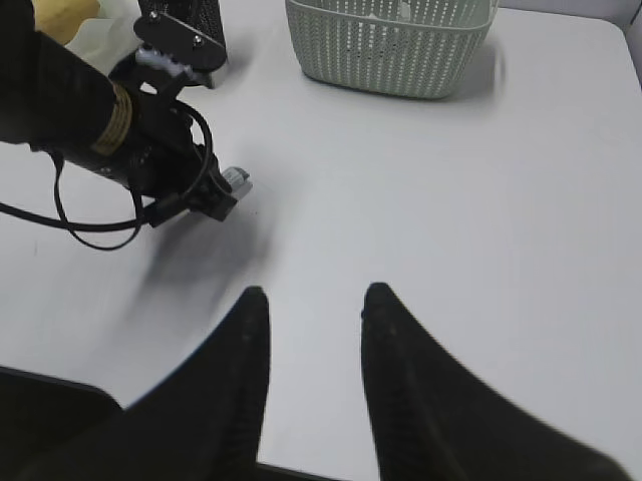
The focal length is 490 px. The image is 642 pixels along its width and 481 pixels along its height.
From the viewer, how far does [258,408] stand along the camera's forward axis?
0.102 metres

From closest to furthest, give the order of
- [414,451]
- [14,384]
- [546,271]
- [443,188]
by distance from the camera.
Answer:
[414,451] → [14,384] → [546,271] → [443,188]

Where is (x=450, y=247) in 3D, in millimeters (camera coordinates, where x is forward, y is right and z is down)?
(393, 102, 20)

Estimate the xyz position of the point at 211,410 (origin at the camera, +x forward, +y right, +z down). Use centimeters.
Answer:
(7.1, -1.6, 2.7)

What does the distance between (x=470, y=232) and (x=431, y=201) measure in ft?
0.139

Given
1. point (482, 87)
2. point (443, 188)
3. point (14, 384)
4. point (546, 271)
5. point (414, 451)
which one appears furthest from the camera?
point (482, 87)

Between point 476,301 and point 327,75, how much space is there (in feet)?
0.891

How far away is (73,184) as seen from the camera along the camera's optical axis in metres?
0.427

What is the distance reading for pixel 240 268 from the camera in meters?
0.378

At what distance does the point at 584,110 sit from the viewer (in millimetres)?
494

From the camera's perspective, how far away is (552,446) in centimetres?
6.1

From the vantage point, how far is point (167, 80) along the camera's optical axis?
31.6cm

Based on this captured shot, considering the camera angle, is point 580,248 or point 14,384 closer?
point 14,384

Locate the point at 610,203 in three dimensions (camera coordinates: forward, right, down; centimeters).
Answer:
(42.1, 24.4, -1.5)

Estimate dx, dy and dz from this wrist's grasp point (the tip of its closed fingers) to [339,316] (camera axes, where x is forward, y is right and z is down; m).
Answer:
(0.235, 0.013, 0.043)

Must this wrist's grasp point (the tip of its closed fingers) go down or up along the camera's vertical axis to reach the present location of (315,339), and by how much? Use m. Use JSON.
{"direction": "down", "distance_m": 0.057}

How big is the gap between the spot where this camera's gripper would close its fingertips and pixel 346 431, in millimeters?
216

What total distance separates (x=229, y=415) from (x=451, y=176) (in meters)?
0.395

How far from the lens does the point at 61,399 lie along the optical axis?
1.048 feet

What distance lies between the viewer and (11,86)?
0.220 metres

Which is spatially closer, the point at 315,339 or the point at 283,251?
the point at 315,339

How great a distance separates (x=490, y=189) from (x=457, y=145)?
0.058 meters

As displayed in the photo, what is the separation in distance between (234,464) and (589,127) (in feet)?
1.649

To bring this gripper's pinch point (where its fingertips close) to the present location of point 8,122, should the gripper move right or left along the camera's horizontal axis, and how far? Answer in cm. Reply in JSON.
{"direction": "left", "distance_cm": 14.6}

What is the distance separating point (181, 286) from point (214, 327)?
0.044 metres

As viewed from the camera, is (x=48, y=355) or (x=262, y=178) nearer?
(x=48, y=355)

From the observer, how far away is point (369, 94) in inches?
19.93
